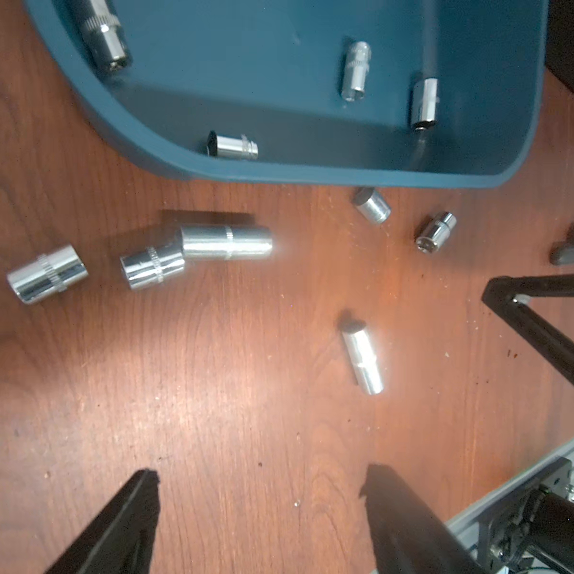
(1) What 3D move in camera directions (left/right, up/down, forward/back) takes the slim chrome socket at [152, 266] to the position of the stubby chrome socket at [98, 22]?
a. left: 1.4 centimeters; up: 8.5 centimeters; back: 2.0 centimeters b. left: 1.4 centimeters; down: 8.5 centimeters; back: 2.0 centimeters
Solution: a
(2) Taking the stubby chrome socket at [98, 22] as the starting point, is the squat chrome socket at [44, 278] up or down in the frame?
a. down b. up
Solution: a
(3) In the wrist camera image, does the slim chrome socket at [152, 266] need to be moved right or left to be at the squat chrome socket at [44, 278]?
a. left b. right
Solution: a
